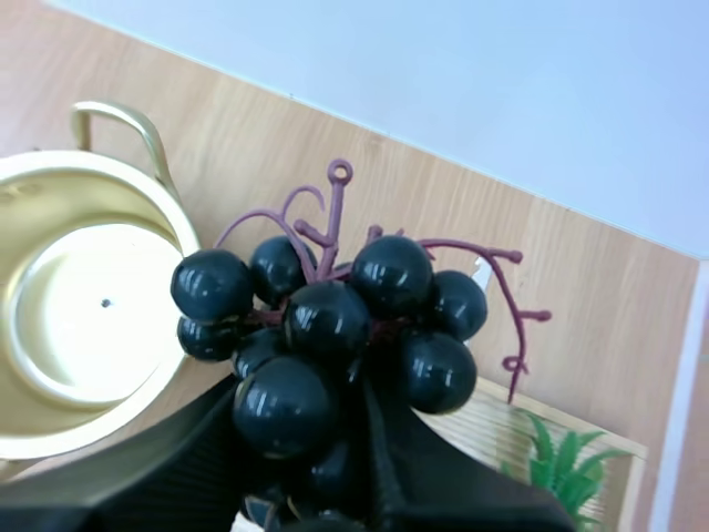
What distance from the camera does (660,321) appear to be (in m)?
0.321

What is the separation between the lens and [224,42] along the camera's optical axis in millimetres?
344

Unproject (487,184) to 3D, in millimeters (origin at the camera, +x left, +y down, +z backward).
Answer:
(-103, -68, -338)

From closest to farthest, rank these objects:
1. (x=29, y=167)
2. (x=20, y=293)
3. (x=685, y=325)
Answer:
(x=29, y=167) < (x=20, y=293) < (x=685, y=325)

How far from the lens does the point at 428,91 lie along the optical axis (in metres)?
0.333

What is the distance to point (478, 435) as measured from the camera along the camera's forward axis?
11.27 inches

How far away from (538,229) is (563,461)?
6.68 inches

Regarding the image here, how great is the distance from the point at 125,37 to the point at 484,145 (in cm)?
30.4

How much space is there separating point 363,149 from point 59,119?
0.237 metres

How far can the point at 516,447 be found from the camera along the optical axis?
28.6 centimetres

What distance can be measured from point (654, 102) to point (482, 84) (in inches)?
5.38

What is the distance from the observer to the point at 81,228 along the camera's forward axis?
303 mm

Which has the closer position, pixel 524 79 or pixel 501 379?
pixel 501 379

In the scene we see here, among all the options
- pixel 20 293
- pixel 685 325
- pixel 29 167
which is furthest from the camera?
pixel 685 325

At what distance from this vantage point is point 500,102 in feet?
1.085

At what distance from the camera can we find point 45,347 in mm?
288

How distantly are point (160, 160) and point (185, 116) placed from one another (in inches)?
4.23

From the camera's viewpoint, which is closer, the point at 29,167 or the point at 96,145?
the point at 29,167

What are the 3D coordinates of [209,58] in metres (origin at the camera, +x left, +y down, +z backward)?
(0.119, -0.172, -0.344)

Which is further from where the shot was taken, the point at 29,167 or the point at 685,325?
the point at 685,325

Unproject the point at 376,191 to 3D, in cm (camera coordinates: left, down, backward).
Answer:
(-1.5, -6.1, -33.2)

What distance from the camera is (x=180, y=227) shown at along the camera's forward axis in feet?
0.780

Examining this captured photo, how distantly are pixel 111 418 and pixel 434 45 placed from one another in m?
0.337
